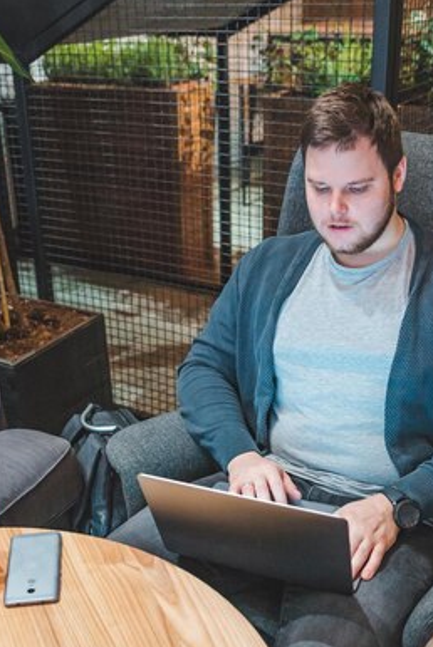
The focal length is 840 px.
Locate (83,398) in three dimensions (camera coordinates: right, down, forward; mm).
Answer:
(-415, 233, 2621)

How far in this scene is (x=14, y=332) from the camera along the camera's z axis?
2531 mm

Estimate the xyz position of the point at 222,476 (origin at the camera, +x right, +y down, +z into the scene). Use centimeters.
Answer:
(1, 28, 155)

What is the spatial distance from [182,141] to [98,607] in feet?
8.79

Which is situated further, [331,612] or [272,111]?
[272,111]

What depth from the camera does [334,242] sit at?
1.46m

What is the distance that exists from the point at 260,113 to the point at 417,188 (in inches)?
74.0

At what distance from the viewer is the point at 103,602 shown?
1104 millimetres

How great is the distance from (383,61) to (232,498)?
1279 mm

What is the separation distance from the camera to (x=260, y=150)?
3.40 meters

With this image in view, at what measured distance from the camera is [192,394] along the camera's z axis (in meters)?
1.61

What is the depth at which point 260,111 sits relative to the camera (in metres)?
3.34

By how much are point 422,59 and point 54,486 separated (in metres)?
1.59

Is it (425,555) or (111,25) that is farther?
(111,25)

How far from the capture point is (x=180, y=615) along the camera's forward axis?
1.08m

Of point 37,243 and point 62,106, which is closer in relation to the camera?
point 37,243

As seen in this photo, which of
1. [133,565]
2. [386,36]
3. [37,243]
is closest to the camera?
[133,565]

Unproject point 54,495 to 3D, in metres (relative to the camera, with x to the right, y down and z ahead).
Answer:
(-0.37, 0.39, 1.89)

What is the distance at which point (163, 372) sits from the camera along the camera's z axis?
3.14m

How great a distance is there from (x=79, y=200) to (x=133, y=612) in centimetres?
296

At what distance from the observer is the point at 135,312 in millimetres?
3605

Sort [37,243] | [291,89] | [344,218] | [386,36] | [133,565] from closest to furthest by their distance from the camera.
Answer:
[133,565] → [344,218] → [386,36] → [37,243] → [291,89]

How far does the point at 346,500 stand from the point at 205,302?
2.24 metres
